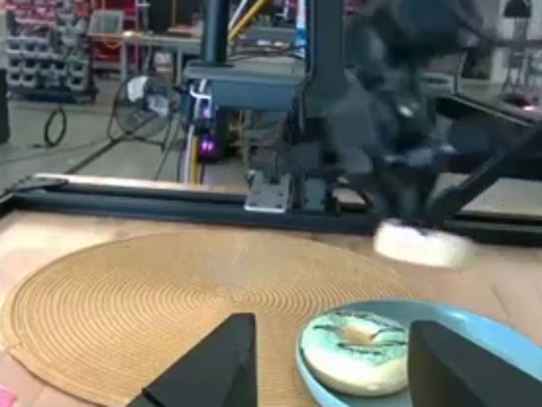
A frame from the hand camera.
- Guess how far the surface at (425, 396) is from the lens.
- approx. 0.1 meters
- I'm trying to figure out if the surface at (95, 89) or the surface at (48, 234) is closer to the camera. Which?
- the surface at (48, 234)
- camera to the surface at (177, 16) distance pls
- approx. 4.5 meters
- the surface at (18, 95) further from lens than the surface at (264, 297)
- yes
